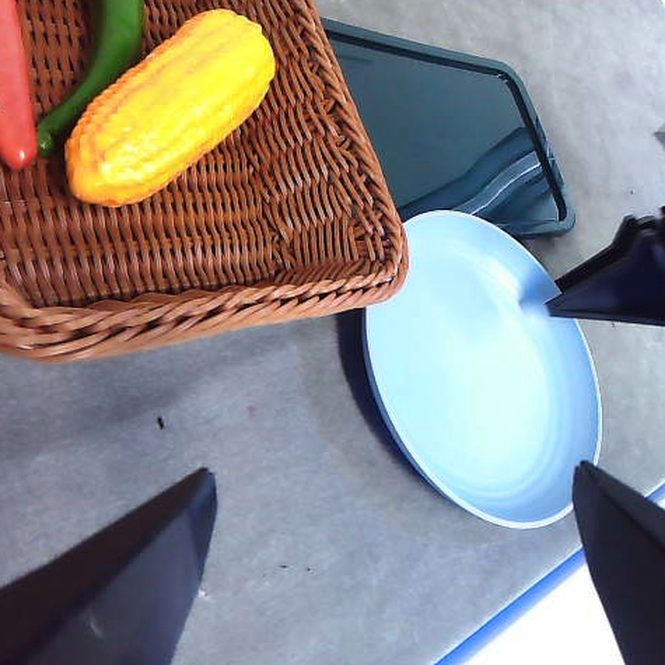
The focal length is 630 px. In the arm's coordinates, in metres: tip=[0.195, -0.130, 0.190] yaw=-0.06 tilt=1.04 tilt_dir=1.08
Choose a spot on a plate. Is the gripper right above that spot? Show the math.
Plate: at (485, 381)
Spot straight below the gripper: (138, 602)
Gap right in the picture ≈ 0.189 m
Gap up in the picture ≈ 0.146 m
Picture right, in the arm's axes = (cos(yaw), sin(yaw)) = (cos(-0.06), sin(-0.06)) = (0.998, -0.060)
Picture up, in the arm's axes = (-sin(yaw), cos(yaw)) = (0.060, 0.998)
Move = gap right × picture right + gap up × picture up = 0.189 × (0.998, -0.060) + 0.146 × (0.060, 0.998) = (0.197, 0.134) m
Target = tip + move = (0.195, -0.130) + (0.197, 0.134) = (0.392, 0.004) m
Length of the move = √(0.197² + 0.134²) = 0.238 m
Lined up (within 0.02 m)? 0.238 ≥ 0.02, so no
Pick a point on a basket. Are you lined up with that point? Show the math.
Basket: at (279, 230)
Spot straight below the gripper: (138, 602)
Gap right in the picture ≈ 0.027 m
Gap up in the picture ≈ 0.178 m
Picture right, in the arm's axes = (cos(yaw), sin(yaw)) = (cos(-0.06), sin(-0.06)) = (0.998, -0.060)
Picture up, in the arm's axes = (-sin(yaw), cos(yaw)) = (0.060, 0.998)
Move = gap right × picture right + gap up × picture up = 0.027 × (0.998, -0.060) + 0.178 × (0.060, 0.998) = (0.038, 0.176) m
Target = tip + move = (0.195, -0.130) + (0.038, 0.176) = (0.233, 0.046) m
Length of the move = √(0.038² + 0.176²) = 0.180 m
Lined up (within 0.02 m)? 0.180 ≥ 0.02, so no
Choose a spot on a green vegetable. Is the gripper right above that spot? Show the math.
Green vegetable: at (116, 14)
Spot straight below the gripper: (138, 602)
Gap right in the picture ≈ -0.074 m
Gap up in the picture ≈ 0.231 m
Picture right, in the arm's axes = (cos(yaw), sin(yaw)) = (cos(-0.06), sin(-0.06)) = (0.998, -0.060)
Picture up, in the arm's axes = (-sin(yaw), cos(yaw)) = (0.060, 0.998)
Move = gap right × picture right + gap up × picture up = -0.074 × (0.998, -0.060) + 0.231 × (0.060, 0.998) = (-0.060, 0.235) m
Target = tip + move = (0.195, -0.130) + (-0.060, 0.235) = (0.135, 0.105) m
Length of the move = √((-0.060)² + 0.235²) = 0.243 m
Lined up (within 0.02 m)? 0.243 ≥ 0.02, so no
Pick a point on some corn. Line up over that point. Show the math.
Corn: at (205, 80)
Spot straight below the gripper: (138, 602)
Gap right in the picture ≈ -0.033 m (as if seen from straight overhead; perspective puts the point's pixel right of the landing spot)
Gap up in the picture ≈ 0.200 m
Picture right, in the arm's axes = (cos(yaw), sin(yaw)) = (cos(-0.06), sin(-0.06)) = (0.998, -0.060)
Picture up, in the arm's axes = (-sin(yaw), cos(yaw)) = (0.060, 0.998)
Move = gap right × picture right + gap up × picture up = -0.033 × (0.998, -0.060) + 0.200 × (0.060, 0.998) = (-0.021, 0.202) m
Target = tip + move = (0.195, -0.130) + (-0.021, 0.202) = (0.174, 0.072) m
Length of the move = √((-0.021)² + 0.202²) = 0.203 m
Lined up to begin with (within 0.02 m)? 0.203 ≥ 0.02, so no
